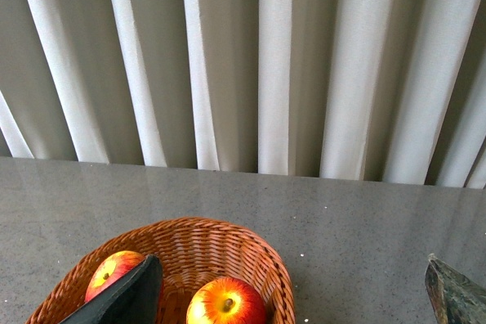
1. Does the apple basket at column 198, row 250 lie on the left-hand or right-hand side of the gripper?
left
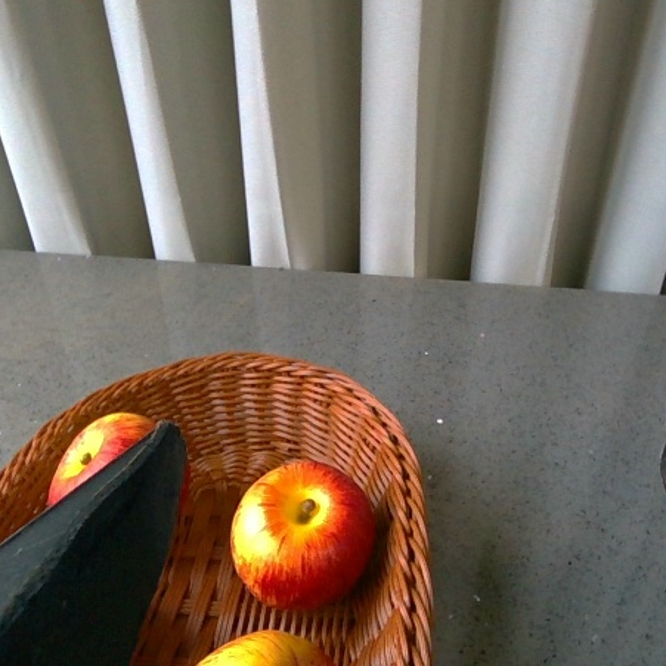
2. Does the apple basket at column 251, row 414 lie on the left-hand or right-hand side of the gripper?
left
